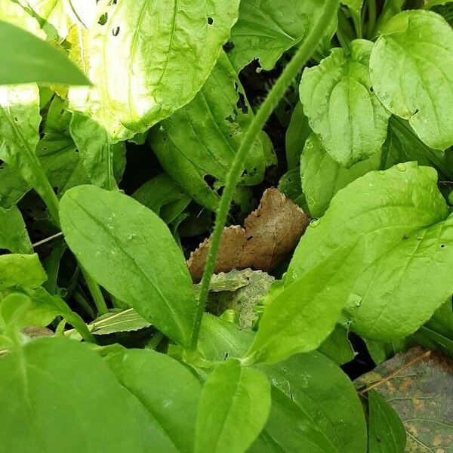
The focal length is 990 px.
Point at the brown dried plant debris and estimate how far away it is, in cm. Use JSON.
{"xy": [255, 238], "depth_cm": 44.3}
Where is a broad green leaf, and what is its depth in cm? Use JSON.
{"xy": [130, 257], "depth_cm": 35.8}
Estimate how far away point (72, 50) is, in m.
0.428
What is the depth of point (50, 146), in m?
0.454
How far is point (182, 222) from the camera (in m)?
0.469
